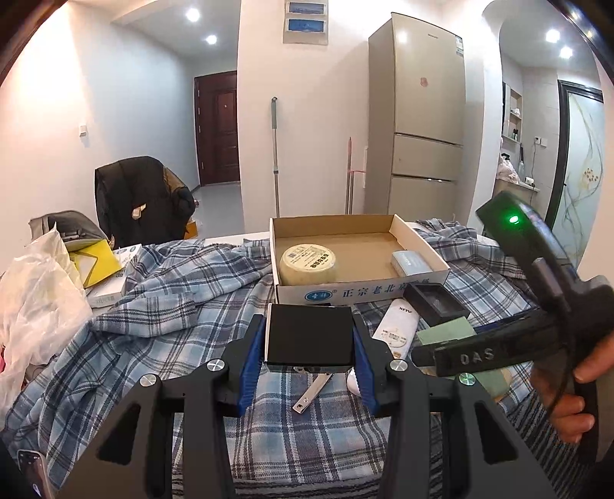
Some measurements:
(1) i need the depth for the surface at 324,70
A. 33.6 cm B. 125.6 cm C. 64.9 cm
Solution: B
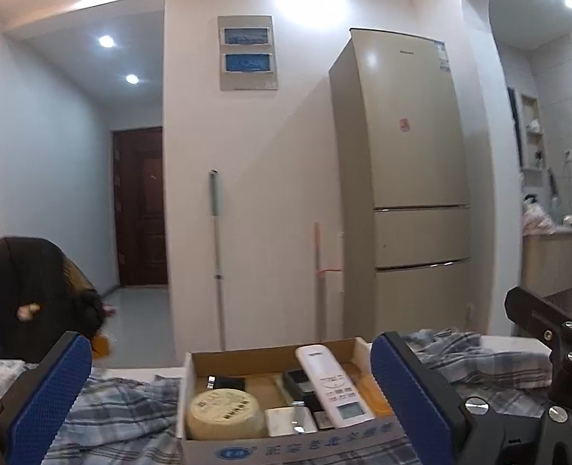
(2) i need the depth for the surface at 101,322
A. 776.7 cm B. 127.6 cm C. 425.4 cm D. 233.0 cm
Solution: B
